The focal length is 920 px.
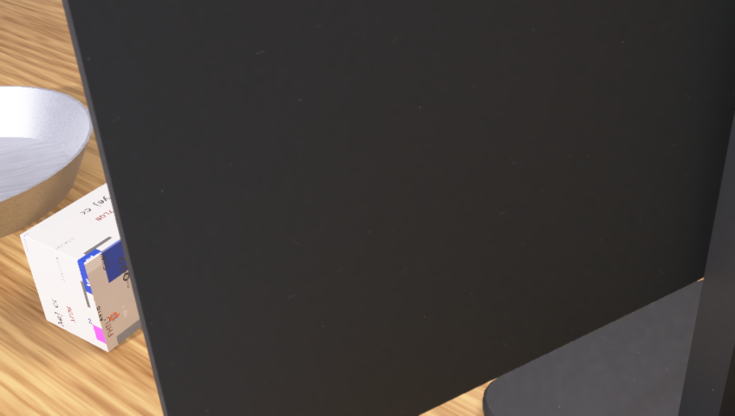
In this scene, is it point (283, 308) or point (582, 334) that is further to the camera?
point (582, 334)

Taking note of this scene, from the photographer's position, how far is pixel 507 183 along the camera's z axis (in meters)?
0.360

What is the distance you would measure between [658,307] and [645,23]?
30.3 cm

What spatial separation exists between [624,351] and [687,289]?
82 millimetres

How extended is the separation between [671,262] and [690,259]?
0.014 meters

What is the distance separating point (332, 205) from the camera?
1.048 ft

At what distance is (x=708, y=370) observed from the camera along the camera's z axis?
485 millimetres

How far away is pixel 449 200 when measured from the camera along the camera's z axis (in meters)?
0.348

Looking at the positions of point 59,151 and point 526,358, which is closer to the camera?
point 526,358

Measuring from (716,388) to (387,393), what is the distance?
0.204 metres

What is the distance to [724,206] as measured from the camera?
43.8cm

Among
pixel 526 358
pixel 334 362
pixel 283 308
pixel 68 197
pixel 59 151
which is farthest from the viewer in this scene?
pixel 59 151

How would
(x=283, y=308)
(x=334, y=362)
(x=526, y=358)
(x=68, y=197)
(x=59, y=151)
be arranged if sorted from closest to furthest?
(x=283, y=308) < (x=334, y=362) < (x=526, y=358) < (x=68, y=197) < (x=59, y=151)

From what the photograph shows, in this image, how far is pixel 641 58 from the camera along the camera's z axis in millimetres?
367

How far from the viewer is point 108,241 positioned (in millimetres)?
598

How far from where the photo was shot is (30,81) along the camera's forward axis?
39.38 inches

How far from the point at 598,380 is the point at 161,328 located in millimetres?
336

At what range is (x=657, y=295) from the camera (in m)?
0.454

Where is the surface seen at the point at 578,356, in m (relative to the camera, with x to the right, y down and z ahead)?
(0.133, 0.094, 0.578)

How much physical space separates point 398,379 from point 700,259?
0.179 m

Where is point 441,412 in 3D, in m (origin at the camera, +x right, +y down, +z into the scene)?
(0.045, 0.125, 0.557)

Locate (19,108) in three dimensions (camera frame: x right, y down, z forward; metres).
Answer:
(-0.335, -0.096, 0.881)
